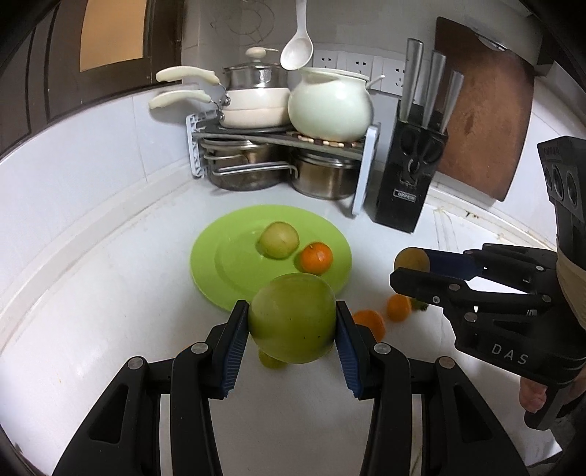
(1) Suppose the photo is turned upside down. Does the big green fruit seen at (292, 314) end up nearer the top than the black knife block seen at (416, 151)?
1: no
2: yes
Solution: 2
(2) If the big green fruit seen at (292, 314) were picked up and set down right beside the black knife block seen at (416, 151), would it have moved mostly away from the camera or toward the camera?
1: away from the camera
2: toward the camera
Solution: 1
